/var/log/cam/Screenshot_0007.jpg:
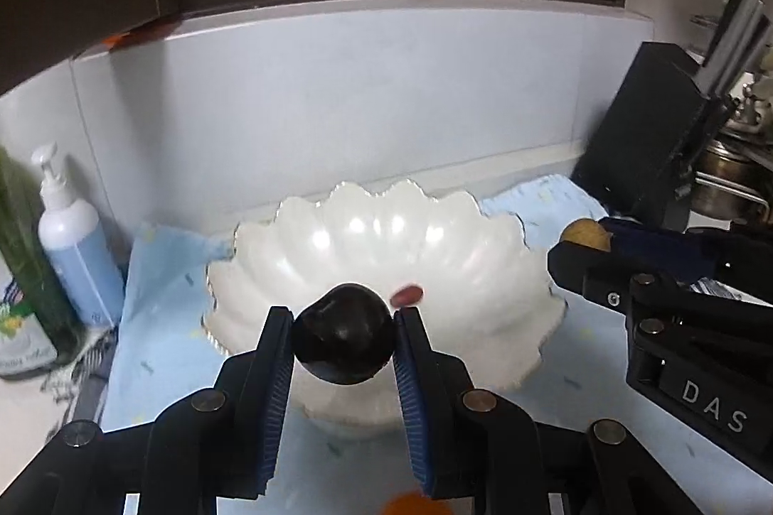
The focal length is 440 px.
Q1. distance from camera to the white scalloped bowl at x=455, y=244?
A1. Roughly 42.0 cm

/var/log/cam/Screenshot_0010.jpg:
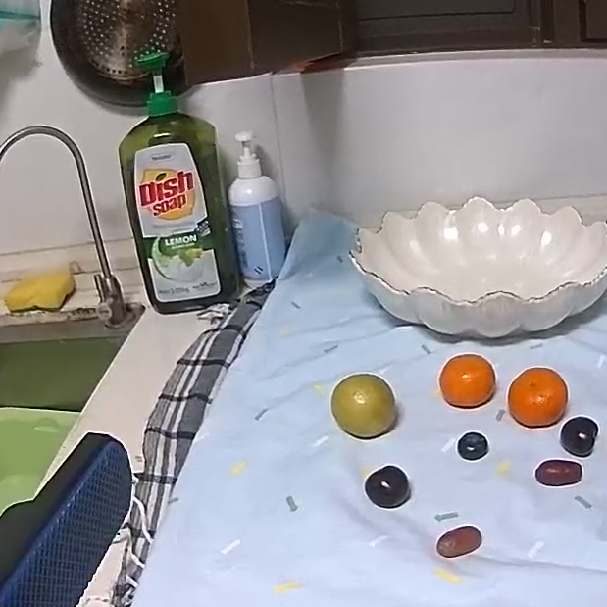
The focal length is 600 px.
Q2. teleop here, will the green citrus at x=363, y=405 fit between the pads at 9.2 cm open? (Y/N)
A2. Y

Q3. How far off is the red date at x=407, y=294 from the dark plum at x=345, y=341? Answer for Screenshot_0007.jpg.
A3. Roughly 28.0 cm

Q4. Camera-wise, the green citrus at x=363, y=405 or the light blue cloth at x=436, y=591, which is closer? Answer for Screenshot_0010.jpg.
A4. The light blue cloth

